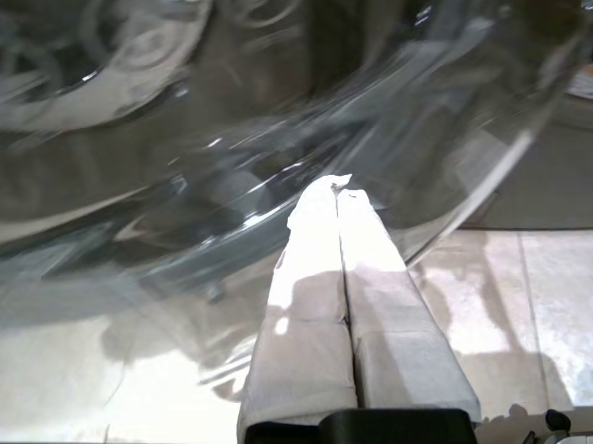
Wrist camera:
Who's farther from the camera here, the surface at [451, 250] or the surface at [91, 431]?
The surface at [451, 250]

30 cm — is the pale floor at pixel [567, 324] closer than that to the camera?
Nope

Would you say the surface at [474, 272] sits under 100 cm away from the camera?
Yep

Is the surface at [530, 394] less than 100 cm from the camera?
Yep

Using depth, how far is the pale floor at pixel [567, 324] from the surface at [451, 250]? A rough figure will do.
21 cm

